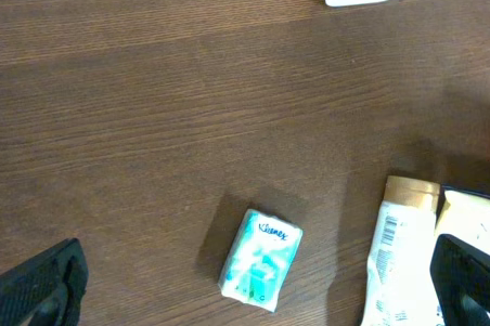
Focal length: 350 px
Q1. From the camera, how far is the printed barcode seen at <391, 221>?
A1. 337 mm

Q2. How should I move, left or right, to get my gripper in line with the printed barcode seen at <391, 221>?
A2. Right

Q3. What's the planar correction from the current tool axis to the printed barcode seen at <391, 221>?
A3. Right by 126 mm, then down by 153 mm

